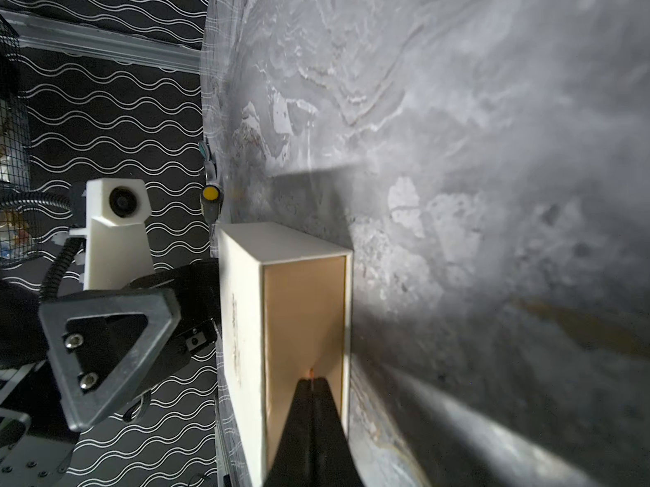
Which one is more in the foreground, the surface at (x=251, y=122) or the surface at (x=136, y=13)?
surface at (x=251, y=122)
Which one is more in the foreground, the surface at (x=40, y=214) or the surface at (x=331, y=316)?
surface at (x=331, y=316)
Which one is more in the foreground, the surface at (x=187, y=76) or the surface at (x=274, y=312)?
surface at (x=274, y=312)
depth of the surface at (x=326, y=277)
Report lengths in inches.
3.9
Distance of the surface at (x=187, y=76) relative to the surface at (x=326, y=277) in inches?
26.4
